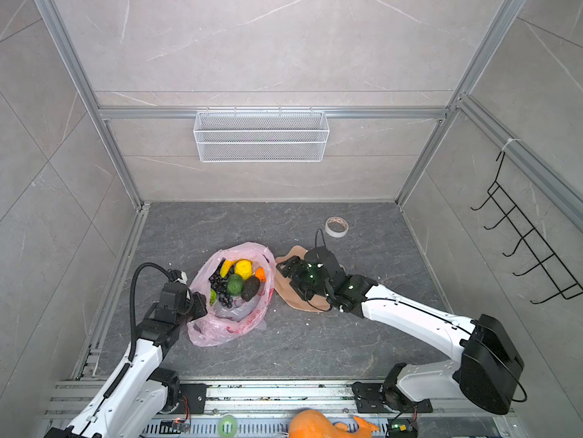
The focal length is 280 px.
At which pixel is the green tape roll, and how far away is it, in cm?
(227, 426), 71.7 cm
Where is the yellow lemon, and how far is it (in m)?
(244, 267), 0.955 m
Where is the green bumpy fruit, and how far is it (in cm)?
(235, 284), 91.3 cm
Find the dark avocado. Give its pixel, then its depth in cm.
(251, 285), 92.2 cm
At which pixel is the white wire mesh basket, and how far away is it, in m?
(298, 141), 0.893 m
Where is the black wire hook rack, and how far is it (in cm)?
(535, 243), 68.3 cm
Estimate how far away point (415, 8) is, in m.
0.73
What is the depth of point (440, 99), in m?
0.92
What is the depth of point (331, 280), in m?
0.62
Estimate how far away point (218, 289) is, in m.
0.94
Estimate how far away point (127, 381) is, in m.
0.49
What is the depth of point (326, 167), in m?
1.13
